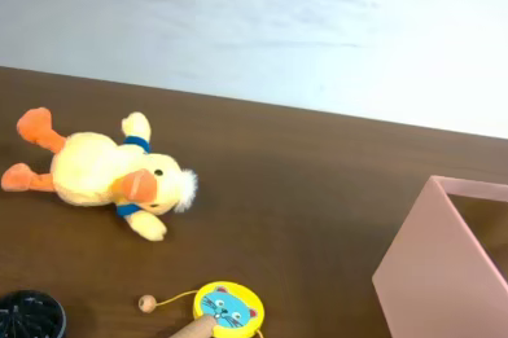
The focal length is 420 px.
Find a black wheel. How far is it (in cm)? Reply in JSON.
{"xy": [18, 336], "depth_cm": 23.9}
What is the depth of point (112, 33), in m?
0.555
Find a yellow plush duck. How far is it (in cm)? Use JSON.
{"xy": [105, 174], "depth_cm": 33.7}
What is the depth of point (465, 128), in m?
0.604
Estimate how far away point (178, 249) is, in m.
0.344
